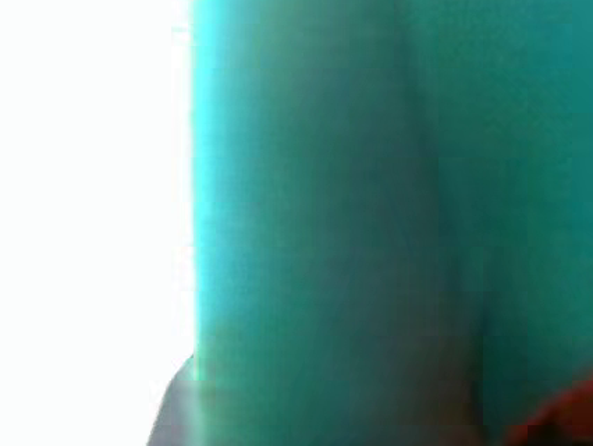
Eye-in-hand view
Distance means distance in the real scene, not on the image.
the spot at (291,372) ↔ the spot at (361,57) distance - 3.5 centimeters
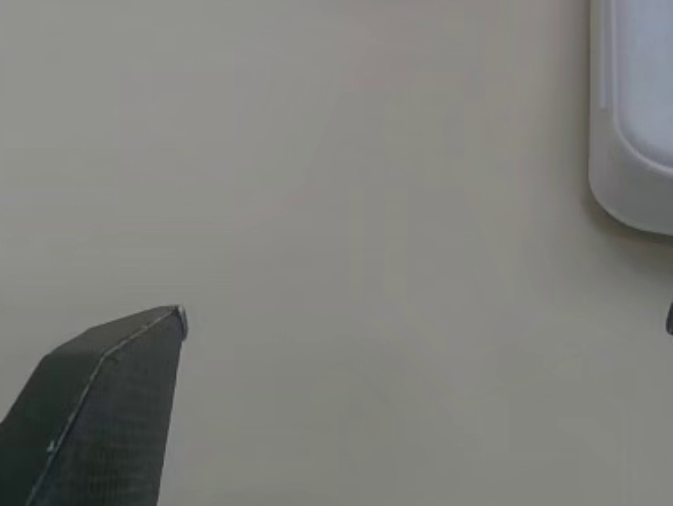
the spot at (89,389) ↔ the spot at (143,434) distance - 1.6 centimeters
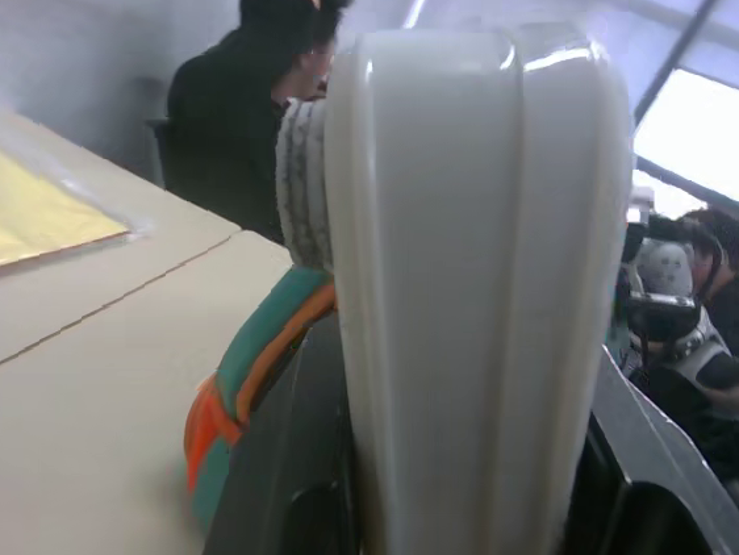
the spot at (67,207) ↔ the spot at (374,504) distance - 57.2 centimeters
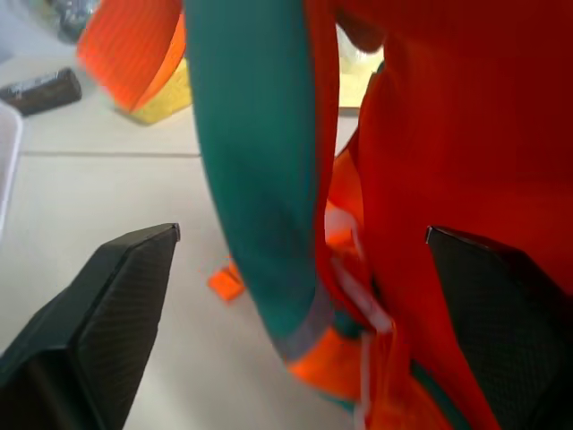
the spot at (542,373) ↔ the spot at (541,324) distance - 0.8 centimeters
